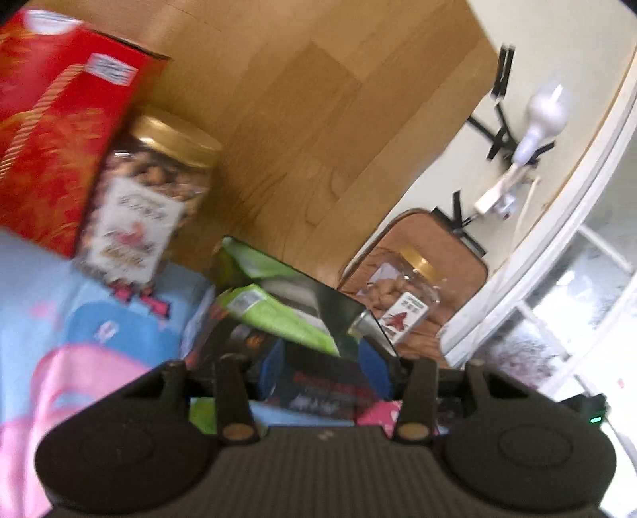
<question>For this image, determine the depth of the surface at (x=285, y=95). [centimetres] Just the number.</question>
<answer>30.0</answer>
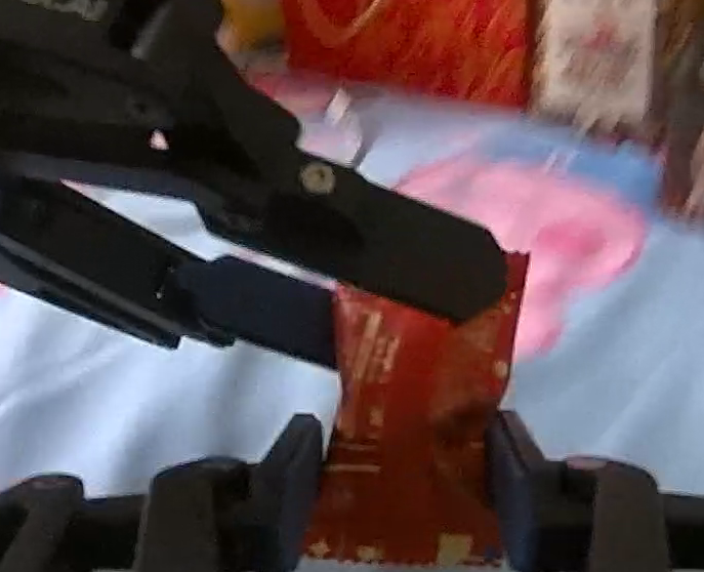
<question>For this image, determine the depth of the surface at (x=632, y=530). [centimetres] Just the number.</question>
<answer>7.6</answer>
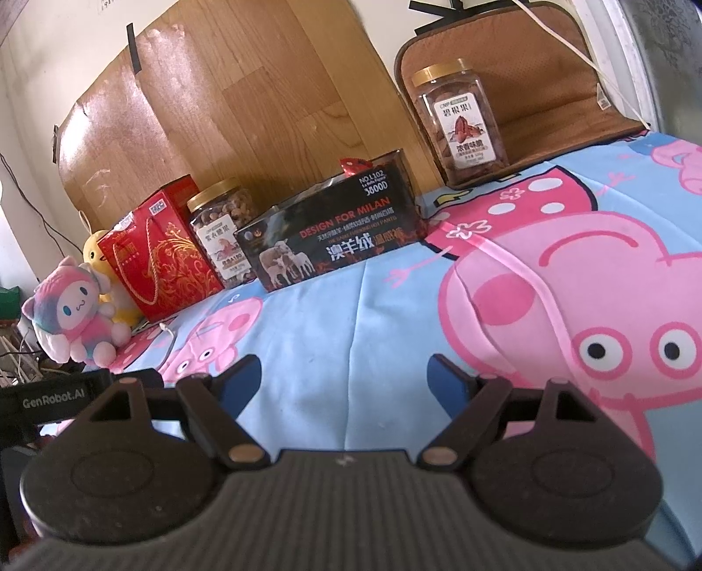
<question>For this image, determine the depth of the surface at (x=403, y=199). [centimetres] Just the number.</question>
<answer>29.4</answer>
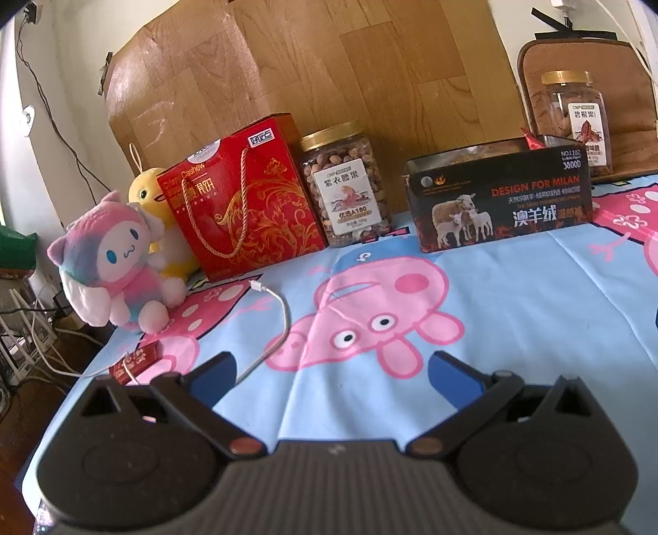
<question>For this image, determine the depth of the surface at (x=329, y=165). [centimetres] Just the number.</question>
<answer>35.2</answer>
